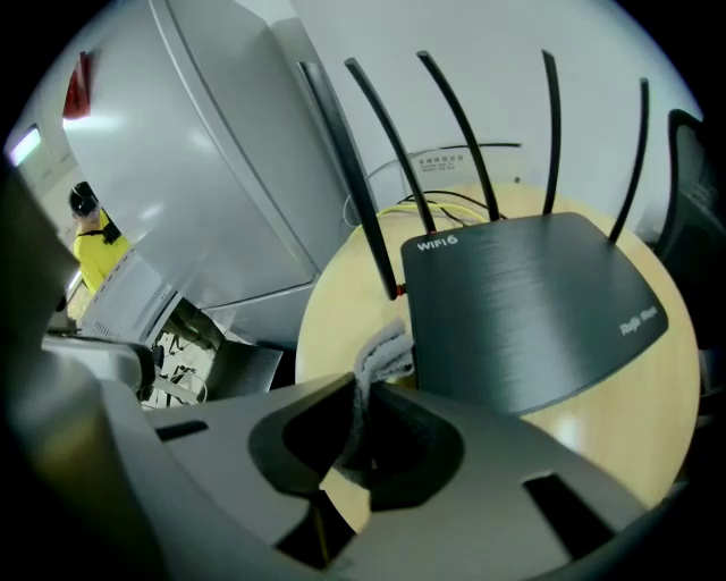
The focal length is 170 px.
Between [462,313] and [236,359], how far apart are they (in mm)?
757

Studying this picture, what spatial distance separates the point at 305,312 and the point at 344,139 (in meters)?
0.20

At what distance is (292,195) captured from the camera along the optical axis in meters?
0.32

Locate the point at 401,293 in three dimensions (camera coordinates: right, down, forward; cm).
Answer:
(3.8, 0.5, 16.2)

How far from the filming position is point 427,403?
2.74 inches

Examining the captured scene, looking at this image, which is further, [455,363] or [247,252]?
[247,252]

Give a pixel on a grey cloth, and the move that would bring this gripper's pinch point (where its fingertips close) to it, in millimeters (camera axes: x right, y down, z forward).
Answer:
[381,350], offset (20, -14, -1)

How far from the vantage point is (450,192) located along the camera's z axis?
0.924 feet

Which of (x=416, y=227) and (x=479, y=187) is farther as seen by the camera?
(x=479, y=187)

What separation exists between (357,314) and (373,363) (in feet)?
0.33

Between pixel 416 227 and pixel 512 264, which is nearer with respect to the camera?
pixel 512 264

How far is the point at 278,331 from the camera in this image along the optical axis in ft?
1.68

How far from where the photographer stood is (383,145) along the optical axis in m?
0.36

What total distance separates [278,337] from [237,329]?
0.18 meters

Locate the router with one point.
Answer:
(528,305)

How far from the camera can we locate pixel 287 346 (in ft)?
2.00

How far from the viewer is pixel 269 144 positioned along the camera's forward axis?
0.828 feet

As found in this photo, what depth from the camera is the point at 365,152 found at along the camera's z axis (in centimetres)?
38.1

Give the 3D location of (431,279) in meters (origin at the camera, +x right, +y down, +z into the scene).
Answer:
(0.059, -0.007, 0.138)
